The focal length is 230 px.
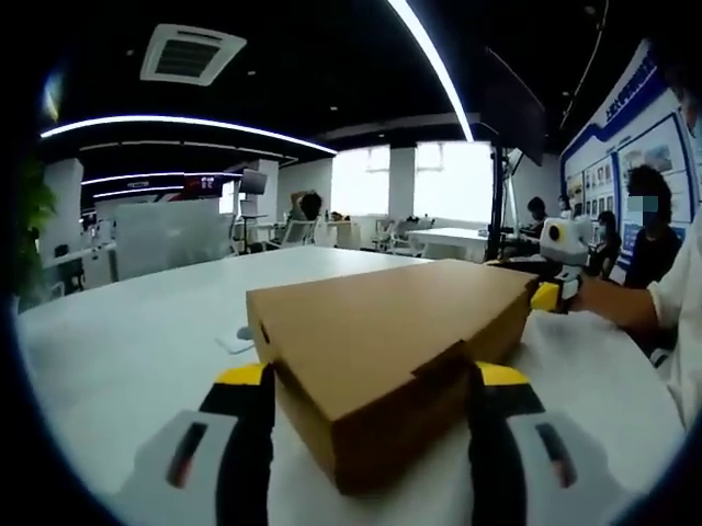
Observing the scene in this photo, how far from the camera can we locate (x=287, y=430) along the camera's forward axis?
0.457 ft

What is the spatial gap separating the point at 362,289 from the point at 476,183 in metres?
4.884

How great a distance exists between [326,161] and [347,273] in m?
5.753

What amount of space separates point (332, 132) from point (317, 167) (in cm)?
135.2

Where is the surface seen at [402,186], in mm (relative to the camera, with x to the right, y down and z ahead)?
(763, -1762, 4867)

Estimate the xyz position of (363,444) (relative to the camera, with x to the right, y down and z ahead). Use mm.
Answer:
(-2, 72, 73)

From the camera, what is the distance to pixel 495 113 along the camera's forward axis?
23.58 inches

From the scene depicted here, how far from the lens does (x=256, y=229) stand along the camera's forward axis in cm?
364.5

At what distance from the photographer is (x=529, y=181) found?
11.642 ft

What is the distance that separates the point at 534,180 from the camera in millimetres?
3486

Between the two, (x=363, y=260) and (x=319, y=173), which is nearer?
(x=363, y=260)

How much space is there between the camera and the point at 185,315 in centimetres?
29.9

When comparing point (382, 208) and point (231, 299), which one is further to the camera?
point (382, 208)

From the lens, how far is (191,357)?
20.0 centimetres

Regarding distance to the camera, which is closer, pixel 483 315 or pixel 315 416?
pixel 315 416

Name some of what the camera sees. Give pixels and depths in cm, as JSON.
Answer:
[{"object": "shoe box", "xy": [384, 330], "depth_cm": 12.1}]

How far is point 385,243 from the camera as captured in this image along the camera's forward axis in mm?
4436

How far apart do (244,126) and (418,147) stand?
11.925 feet
